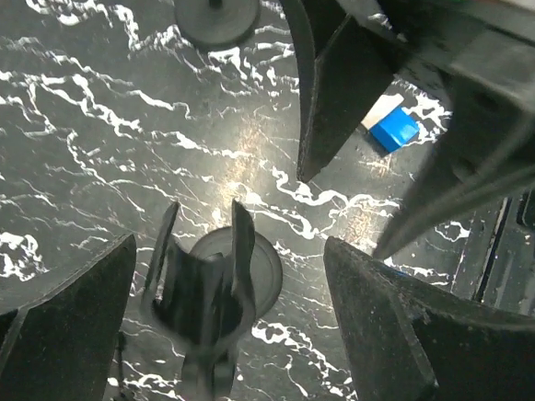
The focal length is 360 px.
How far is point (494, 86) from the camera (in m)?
0.089
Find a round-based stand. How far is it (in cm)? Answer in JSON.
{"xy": [216, 8], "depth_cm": 45.1}
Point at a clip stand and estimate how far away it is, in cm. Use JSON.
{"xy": [210, 319], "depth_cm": 13.0}
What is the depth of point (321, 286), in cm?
42.6
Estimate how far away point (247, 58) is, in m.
0.459
